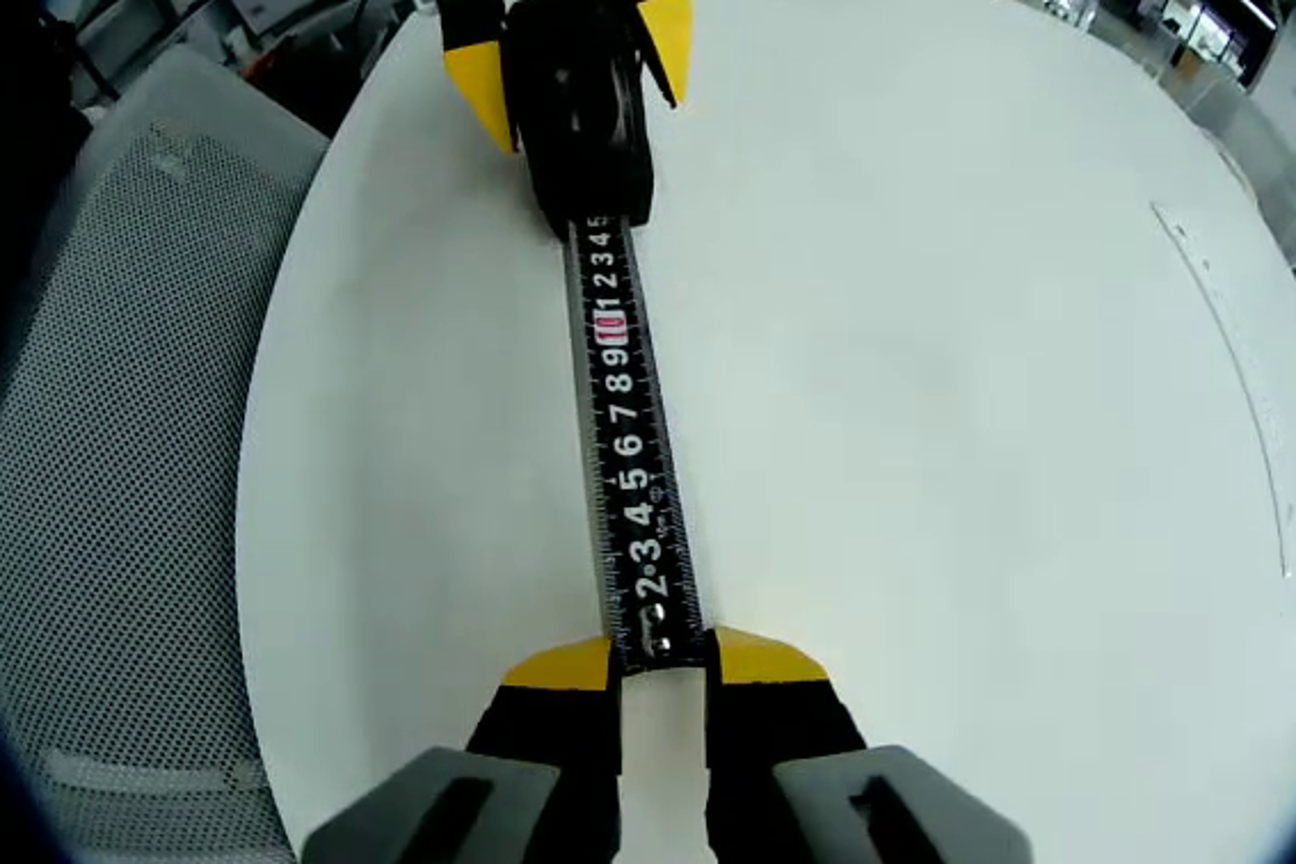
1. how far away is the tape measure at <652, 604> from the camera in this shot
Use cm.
In this image, the depth of the tape measure at <652, 604> is roughly 11.7 cm.
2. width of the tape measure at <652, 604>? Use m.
The true width of the tape measure at <652, 604> is 0.023 m.
